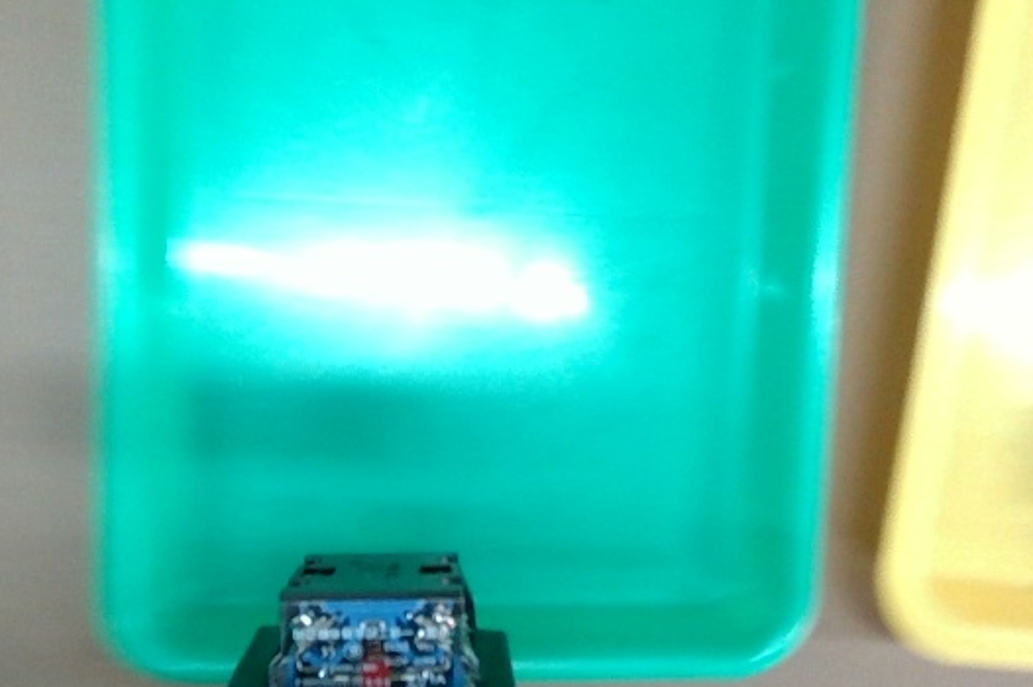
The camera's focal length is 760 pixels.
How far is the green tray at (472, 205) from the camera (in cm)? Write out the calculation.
True span ~ 24.9 cm
Edges: (101, 303), (835, 303)
Apparent span = 835 - 101 = 734 px
Depth = focal length * true span / apparent span = 760 * 24.9 / 734 = 25.8 cm
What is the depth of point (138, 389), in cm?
25.7
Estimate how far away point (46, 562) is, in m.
0.273
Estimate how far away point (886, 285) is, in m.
0.290
